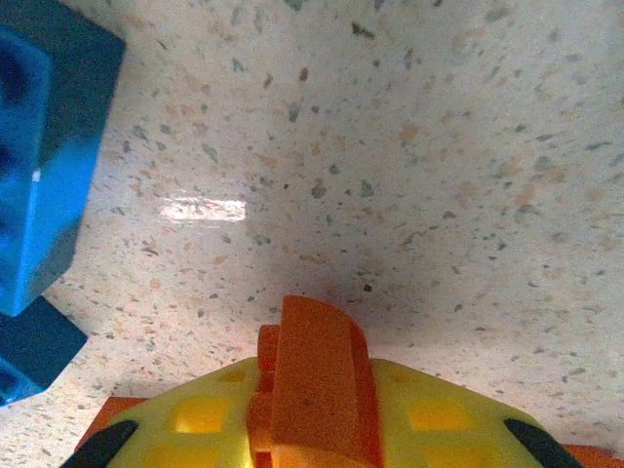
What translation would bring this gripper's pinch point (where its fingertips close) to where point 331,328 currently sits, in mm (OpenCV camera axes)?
(2, -16, -12)

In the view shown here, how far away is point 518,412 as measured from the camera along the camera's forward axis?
0.213 ft

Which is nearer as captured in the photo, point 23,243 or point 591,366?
point 23,243

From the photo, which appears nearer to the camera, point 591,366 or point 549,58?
point 549,58

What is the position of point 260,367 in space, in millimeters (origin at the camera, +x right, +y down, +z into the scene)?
(-12, 29, 84)

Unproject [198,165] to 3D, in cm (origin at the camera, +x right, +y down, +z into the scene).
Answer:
(-2.4, -1.5, 8.0)

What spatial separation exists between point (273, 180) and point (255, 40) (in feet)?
0.09

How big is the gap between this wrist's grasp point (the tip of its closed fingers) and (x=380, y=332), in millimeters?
20

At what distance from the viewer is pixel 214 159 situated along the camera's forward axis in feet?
0.26

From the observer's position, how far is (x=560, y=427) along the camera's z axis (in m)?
0.11

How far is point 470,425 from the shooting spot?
2.62 inches

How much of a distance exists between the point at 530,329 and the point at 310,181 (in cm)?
6.4

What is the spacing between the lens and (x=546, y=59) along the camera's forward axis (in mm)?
61

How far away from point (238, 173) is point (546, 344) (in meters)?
0.08

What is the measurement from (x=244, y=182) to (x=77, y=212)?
1.60 inches

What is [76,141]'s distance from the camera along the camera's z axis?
7.2 centimetres

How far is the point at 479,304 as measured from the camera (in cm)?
8.9

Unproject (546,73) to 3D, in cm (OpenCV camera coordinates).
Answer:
(3.8, -2.7, 6.2)

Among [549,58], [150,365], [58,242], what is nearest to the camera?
[549,58]

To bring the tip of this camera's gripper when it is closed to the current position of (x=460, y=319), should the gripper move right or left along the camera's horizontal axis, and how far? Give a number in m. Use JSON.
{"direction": "right", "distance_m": 0.034}

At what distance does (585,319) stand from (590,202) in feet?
0.10

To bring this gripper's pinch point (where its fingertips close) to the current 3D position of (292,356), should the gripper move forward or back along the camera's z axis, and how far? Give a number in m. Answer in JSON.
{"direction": "back", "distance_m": 0.020}

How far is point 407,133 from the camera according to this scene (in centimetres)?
7.1

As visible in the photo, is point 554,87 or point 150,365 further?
point 150,365

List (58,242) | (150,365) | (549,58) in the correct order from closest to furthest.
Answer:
1. (549,58)
2. (58,242)
3. (150,365)

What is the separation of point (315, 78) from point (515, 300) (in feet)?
0.22

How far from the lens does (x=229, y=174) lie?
80 mm
